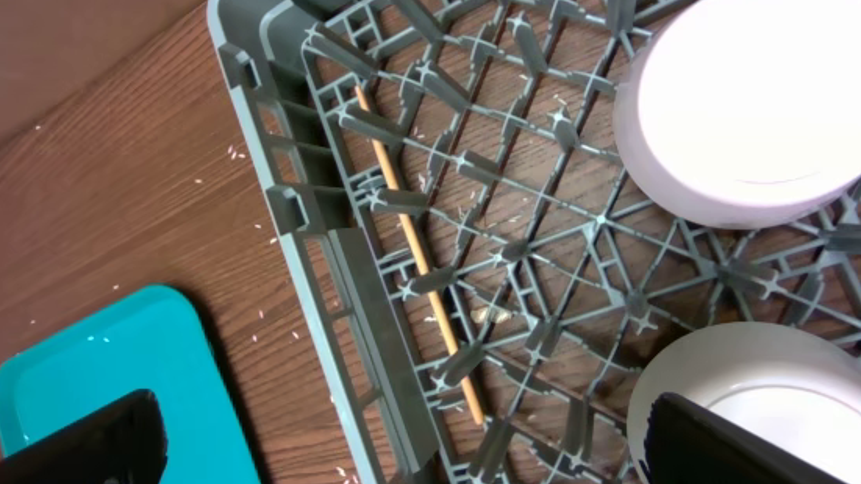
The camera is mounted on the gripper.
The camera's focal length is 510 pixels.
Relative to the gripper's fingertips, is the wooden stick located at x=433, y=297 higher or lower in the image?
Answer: higher
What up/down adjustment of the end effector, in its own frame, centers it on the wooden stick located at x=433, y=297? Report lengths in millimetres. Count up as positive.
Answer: -105
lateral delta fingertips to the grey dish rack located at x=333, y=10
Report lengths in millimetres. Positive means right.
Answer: -53
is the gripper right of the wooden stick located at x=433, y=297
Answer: no
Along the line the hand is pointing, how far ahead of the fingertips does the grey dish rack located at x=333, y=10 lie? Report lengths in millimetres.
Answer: 326
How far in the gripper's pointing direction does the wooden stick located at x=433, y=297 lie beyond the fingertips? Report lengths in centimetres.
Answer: 21.5
